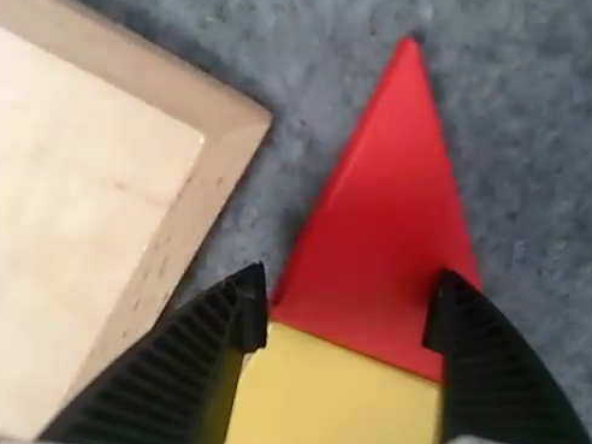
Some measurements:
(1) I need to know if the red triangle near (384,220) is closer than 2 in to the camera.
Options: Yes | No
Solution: No
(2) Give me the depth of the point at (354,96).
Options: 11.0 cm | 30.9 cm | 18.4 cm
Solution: 11.0 cm
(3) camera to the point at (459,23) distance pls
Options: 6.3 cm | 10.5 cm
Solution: 10.5 cm
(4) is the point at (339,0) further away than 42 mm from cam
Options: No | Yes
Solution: Yes
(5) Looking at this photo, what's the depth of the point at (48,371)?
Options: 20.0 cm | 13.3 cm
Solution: 13.3 cm
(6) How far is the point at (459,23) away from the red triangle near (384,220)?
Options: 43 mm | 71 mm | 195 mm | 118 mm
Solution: 43 mm
